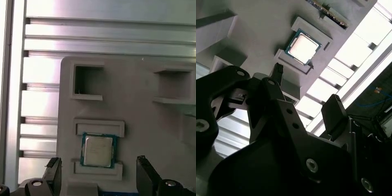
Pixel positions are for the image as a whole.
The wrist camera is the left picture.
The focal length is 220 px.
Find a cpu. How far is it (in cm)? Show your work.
Position in the image: (98, 150)
Endpoints: (81, 148), (116, 151)
Size in the image = sqrt((116 - 81)^2 + (151 - 148)^2) = 35 px
Real size: about 3.9 cm
Distance from the camera = focal length * real size / size in the image = 220 * 3.9 / 35 = 24.5 cm
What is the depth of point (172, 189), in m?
0.100
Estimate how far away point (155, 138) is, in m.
0.254
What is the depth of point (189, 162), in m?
0.254
